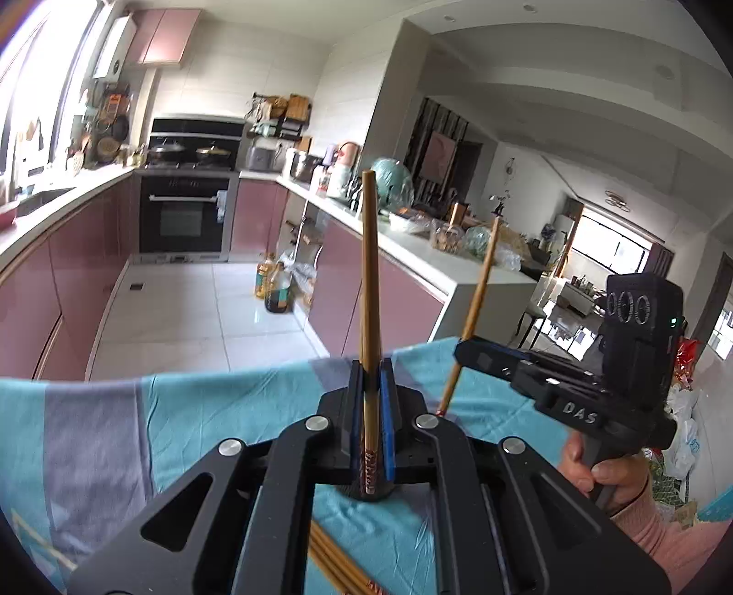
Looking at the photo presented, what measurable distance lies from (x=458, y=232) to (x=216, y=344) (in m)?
1.313

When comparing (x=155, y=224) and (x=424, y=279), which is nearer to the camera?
(x=424, y=279)

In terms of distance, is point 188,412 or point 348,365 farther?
point 348,365

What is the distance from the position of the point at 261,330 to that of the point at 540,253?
2.513 metres

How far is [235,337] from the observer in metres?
1.456

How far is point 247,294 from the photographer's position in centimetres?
186.7

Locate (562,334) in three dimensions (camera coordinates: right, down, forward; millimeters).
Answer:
(2954, 596, 3546)

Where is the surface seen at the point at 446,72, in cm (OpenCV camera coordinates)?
(79.8, -229.4, 212.7)

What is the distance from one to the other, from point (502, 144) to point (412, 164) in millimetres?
1894

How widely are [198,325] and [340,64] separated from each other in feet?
7.796

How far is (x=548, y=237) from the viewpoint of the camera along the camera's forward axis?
531.7cm

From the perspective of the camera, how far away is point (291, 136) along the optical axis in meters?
2.350

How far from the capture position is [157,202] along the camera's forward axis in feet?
5.244

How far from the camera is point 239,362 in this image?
4.266ft

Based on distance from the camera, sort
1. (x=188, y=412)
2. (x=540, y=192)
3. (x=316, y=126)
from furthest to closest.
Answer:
(x=540, y=192) > (x=316, y=126) > (x=188, y=412)

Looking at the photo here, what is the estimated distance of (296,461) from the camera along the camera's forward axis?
62 millimetres

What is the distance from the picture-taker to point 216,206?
6.212ft
